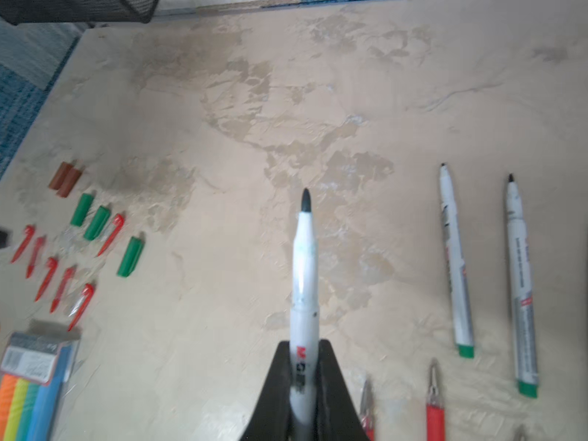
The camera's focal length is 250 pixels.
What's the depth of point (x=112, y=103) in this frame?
Roughly 0.398 meters from the viewpoint.

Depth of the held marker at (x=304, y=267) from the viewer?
About 0.094 meters from the camera.

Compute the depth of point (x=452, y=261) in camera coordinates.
About 0.175 meters from the camera.

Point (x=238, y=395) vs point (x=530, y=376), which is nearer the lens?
Looks like point (x=530, y=376).

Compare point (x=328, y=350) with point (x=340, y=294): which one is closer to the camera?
Point (x=328, y=350) is nearer the lens.

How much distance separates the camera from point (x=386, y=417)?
I'd say 0.171 meters.

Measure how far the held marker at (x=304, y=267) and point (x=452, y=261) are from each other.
Roughly 0.138 meters in a straight line.

